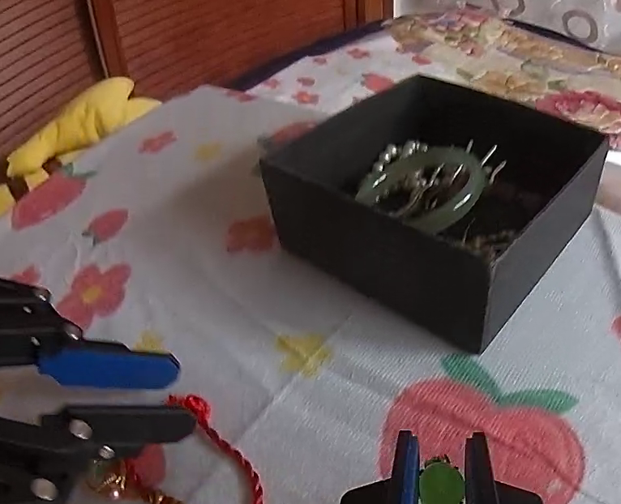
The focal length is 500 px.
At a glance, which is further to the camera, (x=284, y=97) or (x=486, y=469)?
(x=284, y=97)

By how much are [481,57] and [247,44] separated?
22.12 inches

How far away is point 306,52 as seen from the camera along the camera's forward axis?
1113mm

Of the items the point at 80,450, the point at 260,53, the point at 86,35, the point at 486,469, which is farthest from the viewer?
the point at 260,53

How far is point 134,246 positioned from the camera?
11.97 inches

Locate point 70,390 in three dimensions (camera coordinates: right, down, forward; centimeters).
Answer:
(-12.8, 6.4, 22.9)

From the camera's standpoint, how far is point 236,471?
0.183 m

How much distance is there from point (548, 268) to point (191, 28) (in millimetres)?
959

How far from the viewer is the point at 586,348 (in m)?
0.193

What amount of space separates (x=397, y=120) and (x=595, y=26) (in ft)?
6.185

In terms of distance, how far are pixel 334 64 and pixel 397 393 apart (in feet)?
3.109

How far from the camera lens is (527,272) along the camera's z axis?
0.201 m

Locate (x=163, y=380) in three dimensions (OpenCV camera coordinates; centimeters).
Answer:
(-6.6, 5.2, 20.5)

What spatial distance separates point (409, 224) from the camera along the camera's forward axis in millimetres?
185

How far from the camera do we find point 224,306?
25.1cm

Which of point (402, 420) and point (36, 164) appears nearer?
point (402, 420)

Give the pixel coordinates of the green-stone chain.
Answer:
[441,487]

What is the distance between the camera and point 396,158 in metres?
0.303
